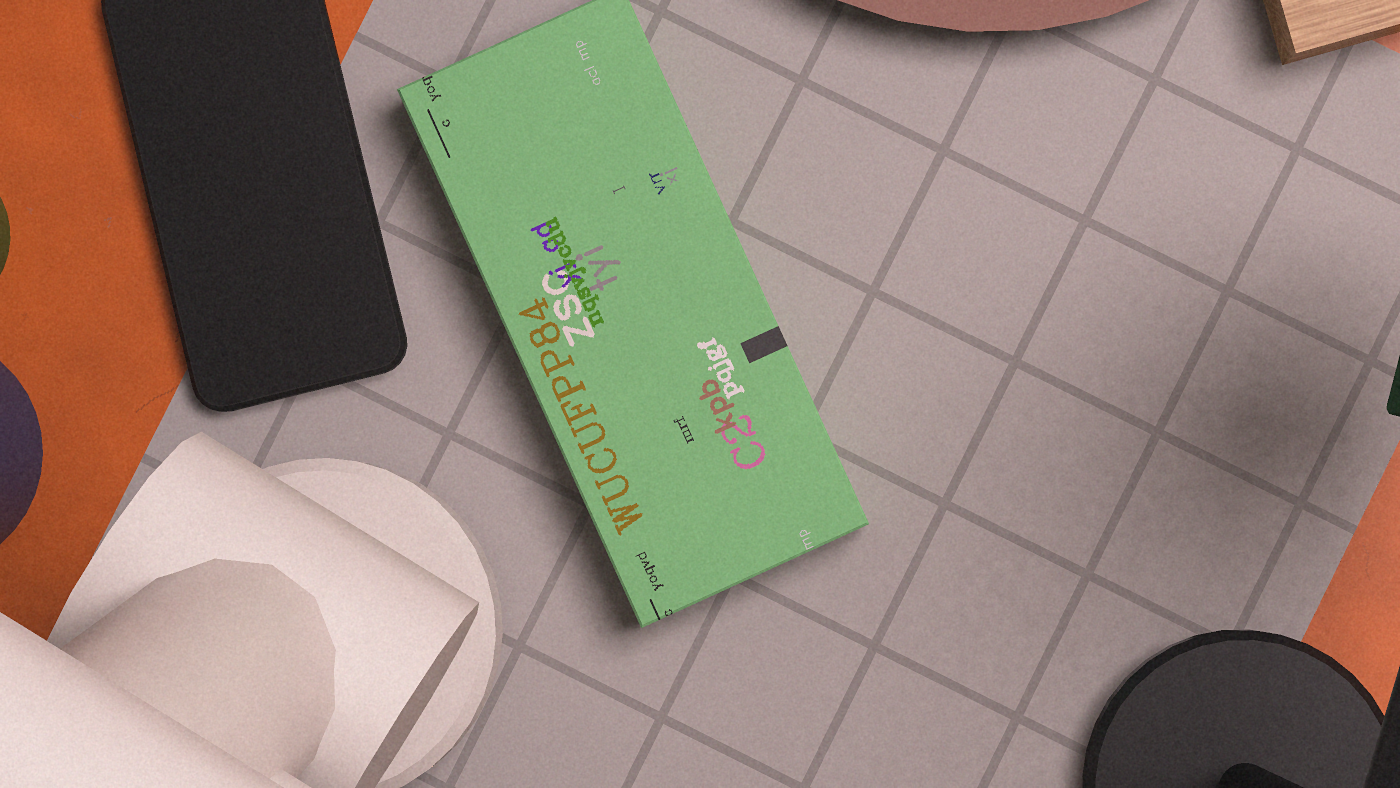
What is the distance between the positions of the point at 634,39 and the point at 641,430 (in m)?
0.125

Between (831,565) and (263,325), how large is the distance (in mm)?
199

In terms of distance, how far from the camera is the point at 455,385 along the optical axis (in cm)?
100.0

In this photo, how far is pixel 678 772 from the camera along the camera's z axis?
993 mm

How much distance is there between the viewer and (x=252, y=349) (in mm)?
993

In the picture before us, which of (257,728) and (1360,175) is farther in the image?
(1360,175)

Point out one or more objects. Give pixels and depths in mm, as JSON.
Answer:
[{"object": "box", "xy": [632, 307], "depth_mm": 976}]

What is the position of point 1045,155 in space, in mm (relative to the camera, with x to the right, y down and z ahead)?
(112, -78, 1000)

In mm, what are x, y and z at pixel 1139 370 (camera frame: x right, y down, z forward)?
(142, -8, 996)

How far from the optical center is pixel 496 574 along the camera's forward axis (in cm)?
99.7

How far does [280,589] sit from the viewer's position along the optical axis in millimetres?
800

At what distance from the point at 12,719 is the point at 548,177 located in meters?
0.374

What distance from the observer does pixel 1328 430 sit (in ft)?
3.263

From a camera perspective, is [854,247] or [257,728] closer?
[257,728]

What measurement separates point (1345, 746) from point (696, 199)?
0.270 meters

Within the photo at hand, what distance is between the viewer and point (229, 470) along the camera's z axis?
2.720 ft

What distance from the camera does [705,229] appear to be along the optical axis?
3.206ft
